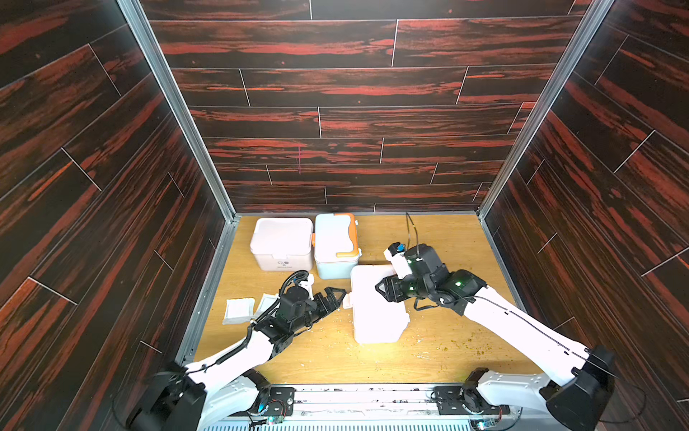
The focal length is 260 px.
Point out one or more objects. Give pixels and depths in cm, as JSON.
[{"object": "pink medicine chest box", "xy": [277, 244], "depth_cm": 93.1}]
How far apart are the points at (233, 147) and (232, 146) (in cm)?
0.7
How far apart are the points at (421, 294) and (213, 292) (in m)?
0.776
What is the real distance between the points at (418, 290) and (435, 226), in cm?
63.2
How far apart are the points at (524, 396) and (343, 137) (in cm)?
87.4
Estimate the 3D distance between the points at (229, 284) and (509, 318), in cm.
90.2
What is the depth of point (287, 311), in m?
0.633
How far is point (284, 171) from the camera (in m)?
1.054
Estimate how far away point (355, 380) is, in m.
0.795
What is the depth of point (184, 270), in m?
0.925
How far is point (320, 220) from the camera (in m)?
1.004
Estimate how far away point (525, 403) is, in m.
0.534
